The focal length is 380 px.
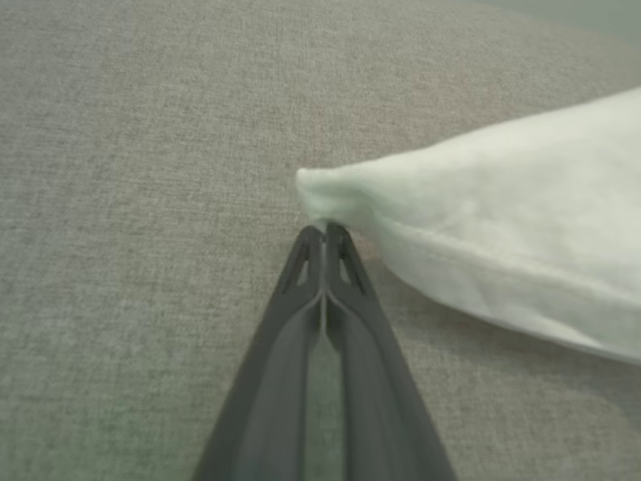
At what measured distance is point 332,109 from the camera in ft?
0.496

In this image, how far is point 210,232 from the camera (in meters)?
0.111

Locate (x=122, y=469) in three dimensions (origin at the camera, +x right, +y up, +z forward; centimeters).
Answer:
(-4.2, -4.8, 7.9)

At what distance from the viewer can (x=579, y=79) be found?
0.214 meters

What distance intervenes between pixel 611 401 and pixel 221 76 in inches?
6.80

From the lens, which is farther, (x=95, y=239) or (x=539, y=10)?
(x=539, y=10)

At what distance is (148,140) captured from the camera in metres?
0.125

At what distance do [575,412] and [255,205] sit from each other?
4.26 inches

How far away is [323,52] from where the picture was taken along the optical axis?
175 mm

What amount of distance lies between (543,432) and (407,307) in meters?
0.046

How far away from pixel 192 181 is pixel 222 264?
3.2cm

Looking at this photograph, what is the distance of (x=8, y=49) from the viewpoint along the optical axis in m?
0.139

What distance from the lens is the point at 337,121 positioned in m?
0.148

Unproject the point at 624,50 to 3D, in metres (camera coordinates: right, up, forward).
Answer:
(0.229, 0.143, 0.271)

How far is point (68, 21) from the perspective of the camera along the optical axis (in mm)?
155

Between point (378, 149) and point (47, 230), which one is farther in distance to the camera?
point (378, 149)

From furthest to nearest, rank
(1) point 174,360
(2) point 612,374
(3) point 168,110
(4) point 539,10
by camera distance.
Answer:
(4) point 539,10 → (3) point 168,110 → (2) point 612,374 → (1) point 174,360
